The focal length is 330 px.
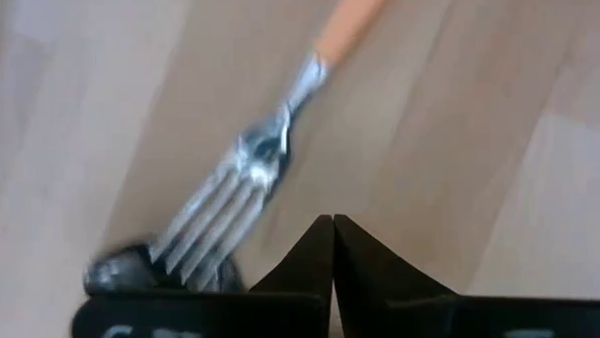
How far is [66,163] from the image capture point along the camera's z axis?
0.134 meters

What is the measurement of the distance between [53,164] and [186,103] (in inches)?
2.44

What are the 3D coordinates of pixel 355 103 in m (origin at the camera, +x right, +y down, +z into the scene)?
(0.022, -0.026, 0.129)

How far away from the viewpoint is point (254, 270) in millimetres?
130

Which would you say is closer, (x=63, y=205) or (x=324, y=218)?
(x=324, y=218)

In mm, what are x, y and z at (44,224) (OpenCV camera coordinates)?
(-107, 23, 134)

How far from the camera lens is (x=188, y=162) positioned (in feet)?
0.432

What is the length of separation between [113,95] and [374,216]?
0.117 metres

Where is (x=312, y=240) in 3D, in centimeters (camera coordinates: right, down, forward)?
(0.3, 1.8, 8.3)

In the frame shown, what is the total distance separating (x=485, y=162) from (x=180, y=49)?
130mm

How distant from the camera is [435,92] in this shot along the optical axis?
12.7 centimetres

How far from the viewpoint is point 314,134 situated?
0.425 feet

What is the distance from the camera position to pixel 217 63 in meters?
0.131

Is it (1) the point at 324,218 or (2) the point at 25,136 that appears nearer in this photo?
(1) the point at 324,218

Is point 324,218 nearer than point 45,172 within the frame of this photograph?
Yes

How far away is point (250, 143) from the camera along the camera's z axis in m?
0.131

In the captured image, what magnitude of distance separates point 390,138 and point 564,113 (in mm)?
68

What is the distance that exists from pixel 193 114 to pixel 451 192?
0.107m

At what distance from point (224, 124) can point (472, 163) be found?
9.9 cm

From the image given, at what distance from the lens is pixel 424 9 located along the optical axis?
0.128 metres

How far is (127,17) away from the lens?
0.436ft
